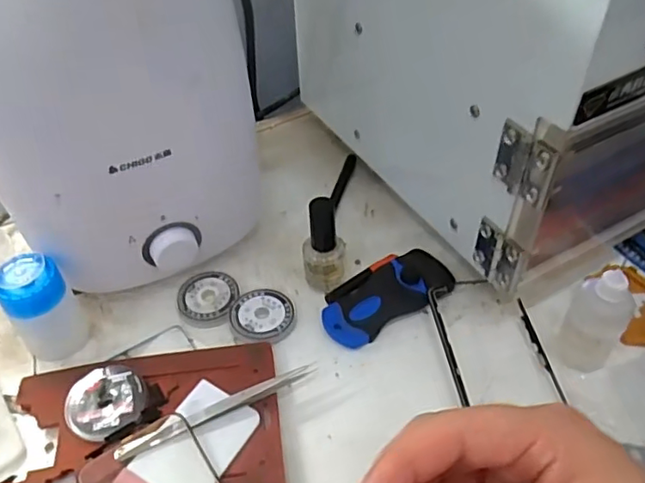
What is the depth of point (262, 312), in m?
0.418
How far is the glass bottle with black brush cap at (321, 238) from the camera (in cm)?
42.1
